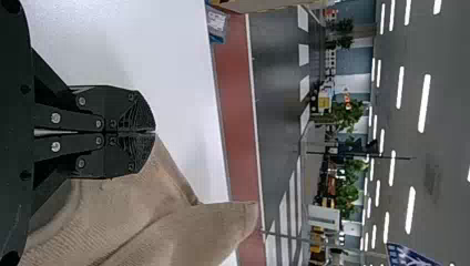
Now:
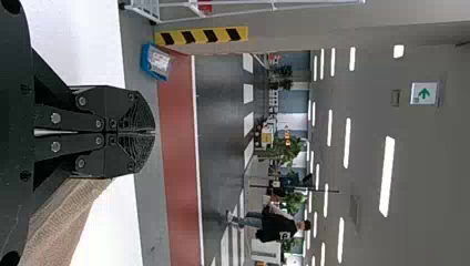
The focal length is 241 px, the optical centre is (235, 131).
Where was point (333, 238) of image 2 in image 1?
[400, 207]
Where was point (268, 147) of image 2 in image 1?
[326, 112]
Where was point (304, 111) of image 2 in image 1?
[366, 71]
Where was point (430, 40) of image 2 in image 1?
out of view
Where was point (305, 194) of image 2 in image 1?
[366, 161]
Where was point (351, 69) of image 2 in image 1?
[436, 12]
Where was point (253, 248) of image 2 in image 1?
[310, 214]
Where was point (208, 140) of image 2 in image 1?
[265, 105]
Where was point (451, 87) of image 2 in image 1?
out of view
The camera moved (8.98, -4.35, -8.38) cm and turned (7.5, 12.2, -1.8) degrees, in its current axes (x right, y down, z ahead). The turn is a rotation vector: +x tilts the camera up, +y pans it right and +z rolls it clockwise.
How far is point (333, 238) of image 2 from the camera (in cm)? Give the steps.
In image 1: (400, 207)
Lens distortion: small
Without the rotation = (400, 207) rotated by (-7.5, -12.2, 1.8) degrees = (337, 237)
Disparity in x = 337 - 333 = 4 px, too small to triangulate
Estimated depth: about 725.6 cm
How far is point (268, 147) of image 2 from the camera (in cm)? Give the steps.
In image 1: (326, 112)
Lens distortion: small
Without the rotation = (326, 112) rotated by (-7.5, -12.2, 1.8) degrees = (271, 146)
Disparity in x = 271 - 268 = 3 px, too small to triangulate
Estimated depth: about 898.5 cm
